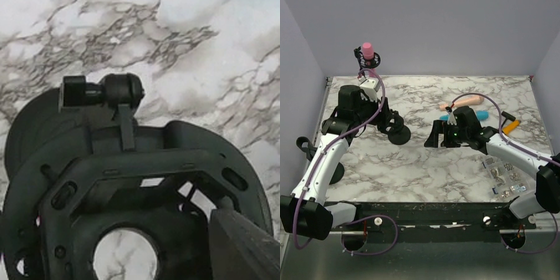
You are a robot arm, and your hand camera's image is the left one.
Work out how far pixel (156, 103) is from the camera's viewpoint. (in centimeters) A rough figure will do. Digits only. 41
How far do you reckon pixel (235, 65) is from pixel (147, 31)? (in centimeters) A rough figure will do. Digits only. 8
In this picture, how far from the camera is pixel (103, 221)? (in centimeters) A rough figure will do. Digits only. 19
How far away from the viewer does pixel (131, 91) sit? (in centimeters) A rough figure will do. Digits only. 21
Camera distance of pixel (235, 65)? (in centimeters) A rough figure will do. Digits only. 43
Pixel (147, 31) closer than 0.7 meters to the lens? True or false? true
